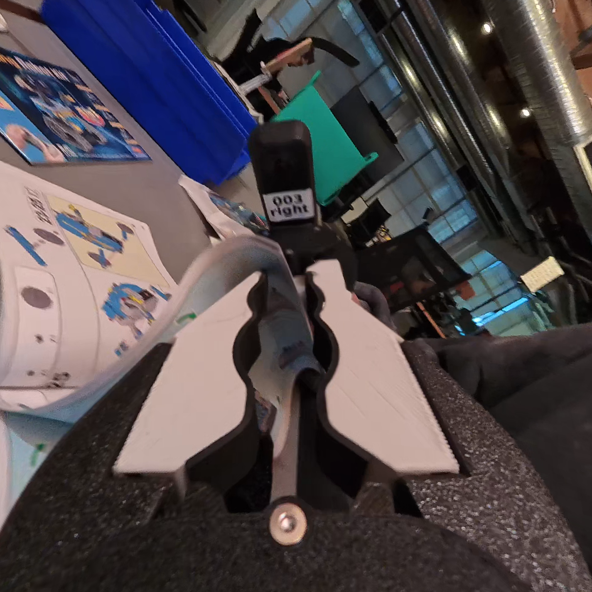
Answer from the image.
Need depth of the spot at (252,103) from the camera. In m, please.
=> Depth: 2.753 m.
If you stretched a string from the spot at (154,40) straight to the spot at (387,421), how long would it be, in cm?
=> ~51.0 cm
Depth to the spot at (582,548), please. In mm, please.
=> Roughly 249 mm from the viewpoint.
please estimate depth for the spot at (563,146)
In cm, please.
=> I'd estimate 335.6 cm.
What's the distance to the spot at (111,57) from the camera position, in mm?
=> 426 mm, roughly.
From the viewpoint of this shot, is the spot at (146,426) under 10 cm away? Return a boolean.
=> True
